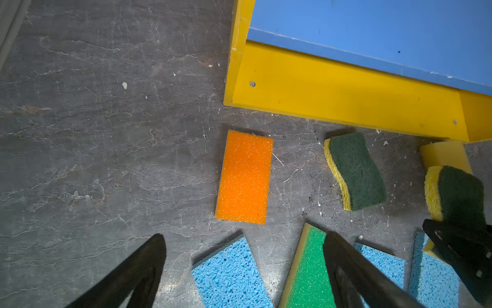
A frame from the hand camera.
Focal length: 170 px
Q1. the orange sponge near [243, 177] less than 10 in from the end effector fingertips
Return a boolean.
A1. True

